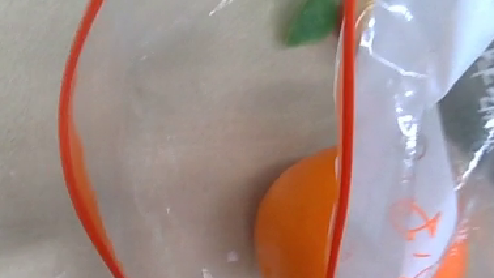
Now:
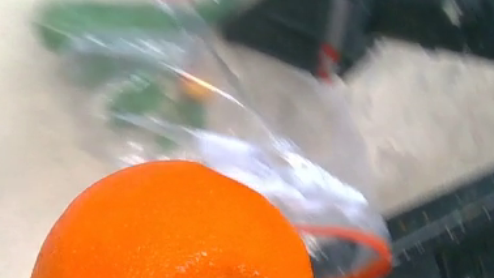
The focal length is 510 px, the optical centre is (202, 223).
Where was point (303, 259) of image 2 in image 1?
moved
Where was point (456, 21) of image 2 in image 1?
moved
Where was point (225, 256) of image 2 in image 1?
moved
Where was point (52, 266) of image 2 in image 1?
moved
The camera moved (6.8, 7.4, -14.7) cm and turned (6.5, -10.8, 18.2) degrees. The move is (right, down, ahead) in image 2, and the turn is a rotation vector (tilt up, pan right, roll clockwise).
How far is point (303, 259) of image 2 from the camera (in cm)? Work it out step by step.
In image 1: it moved, so can't triangulate
Estimated depth ≈ 13.1 cm
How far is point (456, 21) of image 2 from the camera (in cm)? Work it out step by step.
In image 1: it moved, so can't triangulate
Estimated depth ≈ 25.3 cm
